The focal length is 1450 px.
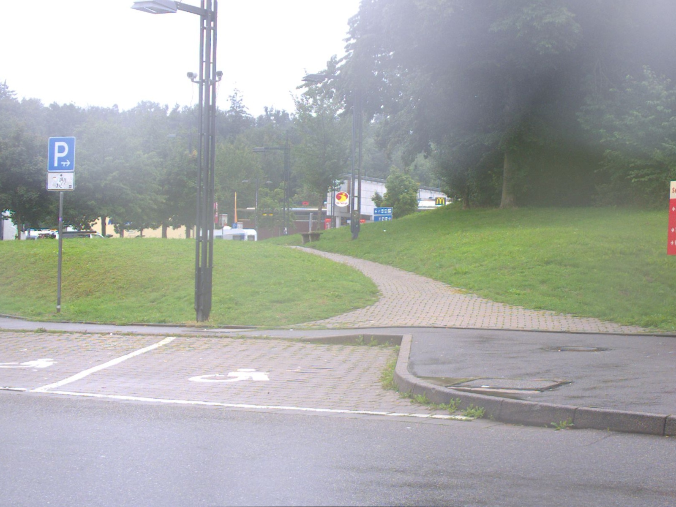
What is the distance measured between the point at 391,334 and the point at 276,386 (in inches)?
178

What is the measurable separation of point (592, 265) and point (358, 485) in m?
20.7

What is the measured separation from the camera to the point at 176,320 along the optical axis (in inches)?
921

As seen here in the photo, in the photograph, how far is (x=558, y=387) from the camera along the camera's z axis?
13.1m

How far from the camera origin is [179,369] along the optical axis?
16785 mm

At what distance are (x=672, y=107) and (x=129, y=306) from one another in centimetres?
1984

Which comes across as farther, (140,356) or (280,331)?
(280,331)

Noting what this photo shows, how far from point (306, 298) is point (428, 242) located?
14764mm

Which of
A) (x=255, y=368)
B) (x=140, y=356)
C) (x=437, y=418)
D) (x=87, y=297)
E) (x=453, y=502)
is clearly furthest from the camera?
(x=87, y=297)

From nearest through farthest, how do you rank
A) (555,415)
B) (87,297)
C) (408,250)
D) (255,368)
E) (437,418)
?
(555,415) < (437,418) < (255,368) < (87,297) < (408,250)

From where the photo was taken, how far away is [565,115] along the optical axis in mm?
46679

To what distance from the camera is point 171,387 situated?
49.6ft

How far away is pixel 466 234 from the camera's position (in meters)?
39.0

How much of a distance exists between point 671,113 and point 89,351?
83.5 feet

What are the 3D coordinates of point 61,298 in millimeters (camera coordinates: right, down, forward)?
(-5331, 856, 27923)

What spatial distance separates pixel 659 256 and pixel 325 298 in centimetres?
814

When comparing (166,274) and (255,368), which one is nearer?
(255,368)

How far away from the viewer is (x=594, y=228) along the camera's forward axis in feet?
114

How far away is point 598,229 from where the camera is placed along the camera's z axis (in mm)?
34861

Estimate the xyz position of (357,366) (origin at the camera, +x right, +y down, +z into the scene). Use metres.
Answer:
(0.23, 1.30, 16.88)

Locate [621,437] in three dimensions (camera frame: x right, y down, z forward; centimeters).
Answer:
(212, 137, 1086)

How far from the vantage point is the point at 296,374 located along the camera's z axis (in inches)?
631
